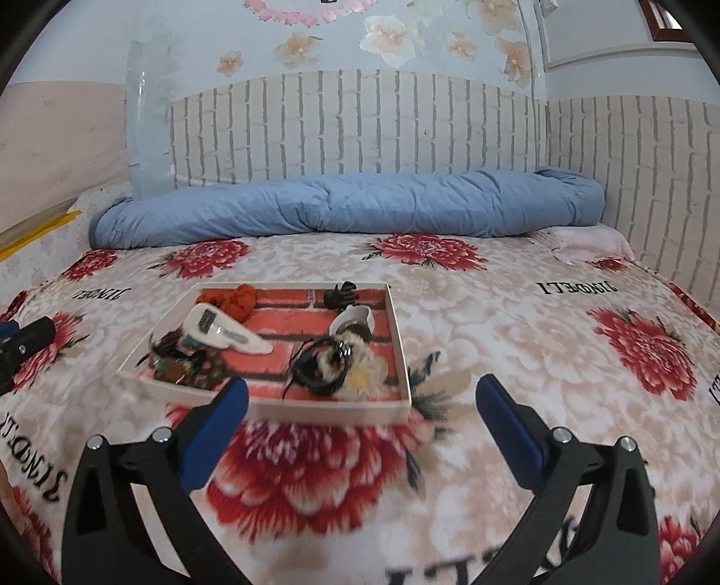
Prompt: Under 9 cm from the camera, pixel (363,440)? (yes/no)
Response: no

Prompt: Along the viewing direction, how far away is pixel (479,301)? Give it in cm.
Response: Pixel (479,301) sits about 41.1 cm away.

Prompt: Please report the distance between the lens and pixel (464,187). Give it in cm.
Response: I'd estimate 78.5 cm.

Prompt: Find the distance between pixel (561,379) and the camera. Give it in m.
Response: Roughly 0.263 m from the viewpoint.

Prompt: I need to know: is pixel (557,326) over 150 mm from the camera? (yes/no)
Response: yes

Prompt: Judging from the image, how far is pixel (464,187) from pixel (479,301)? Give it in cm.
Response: Roughly 53.0 cm in a straight line.

